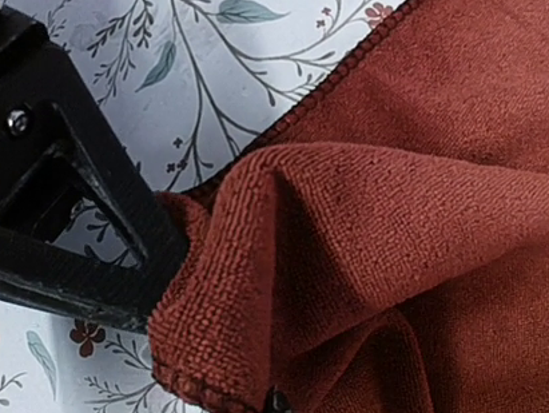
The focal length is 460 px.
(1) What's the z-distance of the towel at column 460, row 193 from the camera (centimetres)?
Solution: 11.6 centimetres
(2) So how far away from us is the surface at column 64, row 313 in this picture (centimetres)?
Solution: 11.7 centimetres
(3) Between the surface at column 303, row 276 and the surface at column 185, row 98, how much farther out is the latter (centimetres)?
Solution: 6.7 centimetres
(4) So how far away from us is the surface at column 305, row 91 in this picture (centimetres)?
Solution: 17.2 centimetres
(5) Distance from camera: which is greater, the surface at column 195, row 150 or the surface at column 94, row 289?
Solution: the surface at column 195, row 150
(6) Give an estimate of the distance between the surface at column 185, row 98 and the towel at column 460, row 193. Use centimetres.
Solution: 11.7 centimetres
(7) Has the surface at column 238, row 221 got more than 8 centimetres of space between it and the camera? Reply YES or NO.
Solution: YES
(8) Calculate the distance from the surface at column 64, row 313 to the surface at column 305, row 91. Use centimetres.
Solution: 11.7 centimetres
